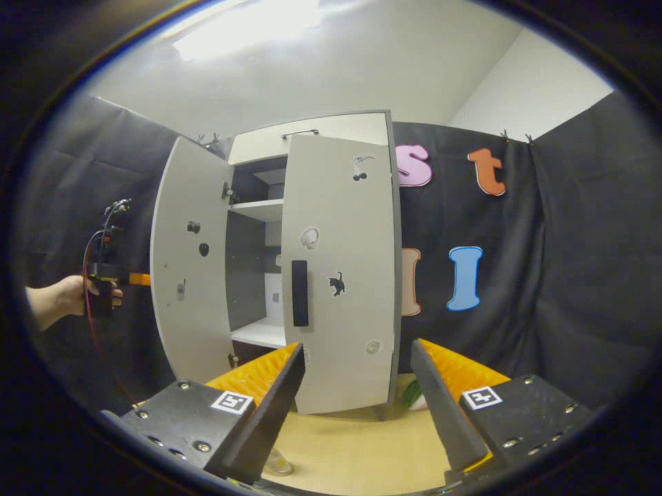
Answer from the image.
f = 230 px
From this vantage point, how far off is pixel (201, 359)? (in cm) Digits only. 43.8
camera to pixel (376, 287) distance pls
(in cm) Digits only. 51.4
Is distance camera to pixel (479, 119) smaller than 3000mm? Yes.
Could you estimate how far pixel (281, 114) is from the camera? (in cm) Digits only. 210.0
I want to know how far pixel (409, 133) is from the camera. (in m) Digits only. 0.898
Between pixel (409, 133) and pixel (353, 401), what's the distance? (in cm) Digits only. 125.3
